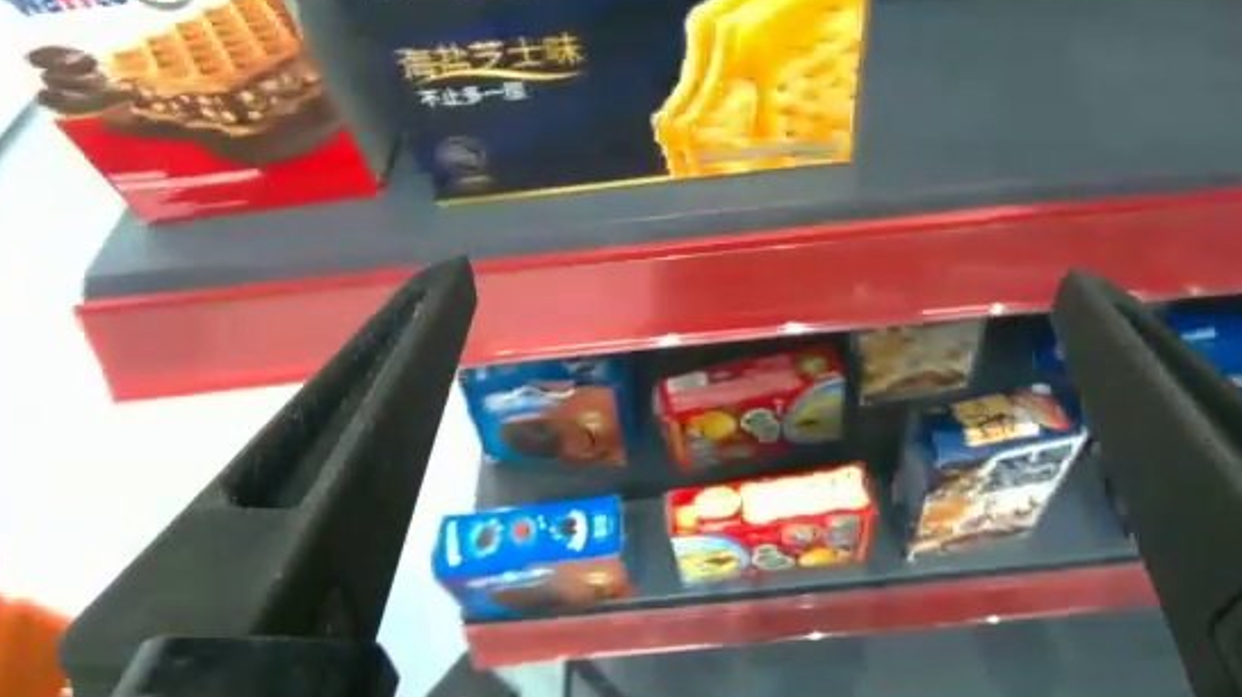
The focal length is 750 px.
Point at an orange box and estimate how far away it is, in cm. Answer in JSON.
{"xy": [791, 520], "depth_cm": 55.4}
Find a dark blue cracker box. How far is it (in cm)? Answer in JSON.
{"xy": [529, 559], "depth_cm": 54.3}
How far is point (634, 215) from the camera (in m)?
0.27
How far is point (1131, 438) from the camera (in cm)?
10.1
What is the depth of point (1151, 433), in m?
0.10
